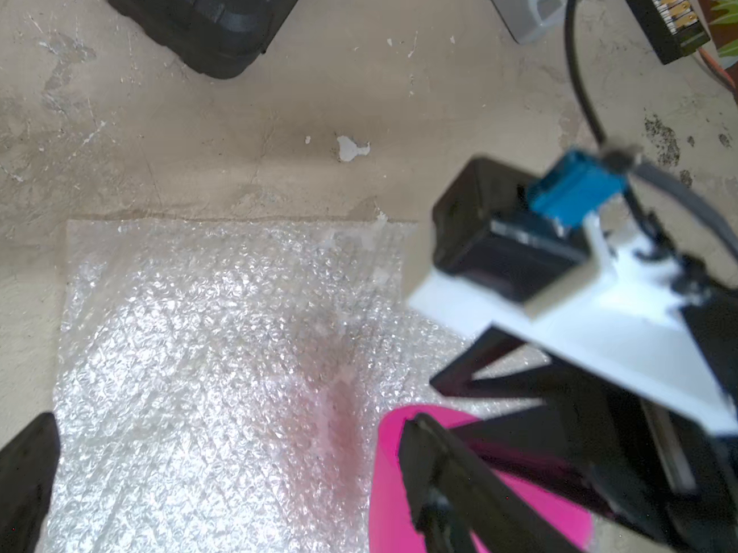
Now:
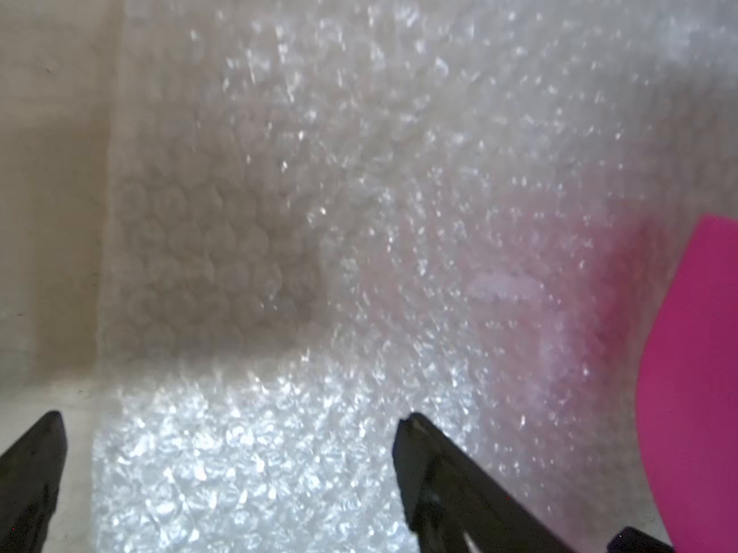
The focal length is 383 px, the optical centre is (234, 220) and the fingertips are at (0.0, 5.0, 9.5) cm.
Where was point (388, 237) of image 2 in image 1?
[198, 407]
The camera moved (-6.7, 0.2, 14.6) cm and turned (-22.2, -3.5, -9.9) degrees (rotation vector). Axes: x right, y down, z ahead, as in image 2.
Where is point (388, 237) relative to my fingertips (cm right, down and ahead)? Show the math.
Same point in image 1: (198, 407)
Lens distortion: small
Corrected for the turn = (198, 407) rotated by (22.2, 3.5, 9.9) degrees = (208, 240)
Shift in x = 208 − 388 = -180 px
Pixels from centre = 208 − 234 = -26 px
Depth = (focal length × move right − pixels from centre × move ahead) ÷ shift = (383 × (-6.7) − (-26) × 14.6) ÷ (-180) = (-2566.1 − (-379.6)) ÷ (-180) = -2186.5 ÷ (-180) = 12.1 cm
Right of the camera = (x − centre x) × depth ÷ focal length = (388 − 234) × 12.1 ÷ 383 = 4.9 cm
Down from the camera = (y − centre y) × depth ÷ focal length = (237 − 220) × 12.1 ÷ 383 = 0.5 cm
From the fingertips = (right, down, depth) − fingertips = (4.9, 0.5, 12.1) − (0.0, 5.0, 9.5) = (4.9, -4.5, 2.6) cm
Would closing now pinch that exact spot? no
